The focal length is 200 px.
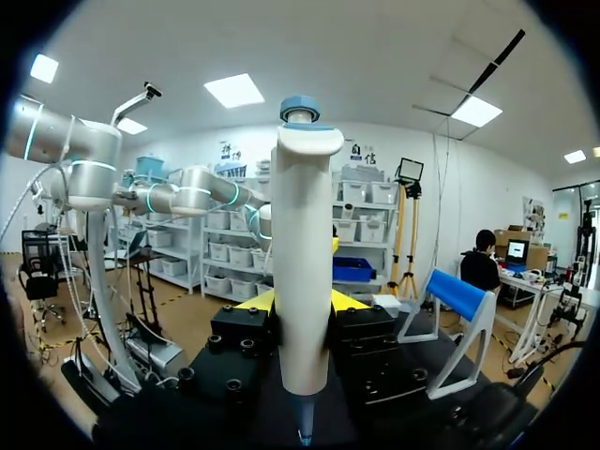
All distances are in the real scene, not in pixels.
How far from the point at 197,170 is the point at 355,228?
180.1 cm

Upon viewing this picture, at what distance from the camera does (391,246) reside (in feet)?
6.54

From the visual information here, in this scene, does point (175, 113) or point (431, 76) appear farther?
point (175, 113)

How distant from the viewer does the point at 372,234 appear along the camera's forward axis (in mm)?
2005

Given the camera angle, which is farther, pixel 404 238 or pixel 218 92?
pixel 404 238

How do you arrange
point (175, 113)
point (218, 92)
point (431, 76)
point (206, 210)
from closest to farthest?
1. point (206, 210)
2. point (431, 76)
3. point (218, 92)
4. point (175, 113)

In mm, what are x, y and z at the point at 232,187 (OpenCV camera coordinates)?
(-305, -132, 797)

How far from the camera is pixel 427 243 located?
7.783ft

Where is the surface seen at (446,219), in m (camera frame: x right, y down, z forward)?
(2.081, 0.012, 2.339)

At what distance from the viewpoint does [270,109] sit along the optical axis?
7.983 ft

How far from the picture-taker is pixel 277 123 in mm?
2787

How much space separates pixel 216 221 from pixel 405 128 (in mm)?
2983

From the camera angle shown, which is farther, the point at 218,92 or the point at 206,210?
the point at 218,92

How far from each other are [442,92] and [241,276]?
134.10 inches

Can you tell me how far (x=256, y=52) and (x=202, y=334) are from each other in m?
2.71

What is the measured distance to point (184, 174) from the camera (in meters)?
0.58

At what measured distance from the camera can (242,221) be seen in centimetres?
228.4

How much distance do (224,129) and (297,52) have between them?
2047mm

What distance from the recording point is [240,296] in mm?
2258

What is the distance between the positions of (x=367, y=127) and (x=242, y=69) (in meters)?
1.89

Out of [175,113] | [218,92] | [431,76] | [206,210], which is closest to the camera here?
[206,210]

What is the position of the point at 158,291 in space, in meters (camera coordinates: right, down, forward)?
(-2.073, 1.032, 2.131)

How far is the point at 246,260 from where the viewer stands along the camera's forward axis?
220.6 cm
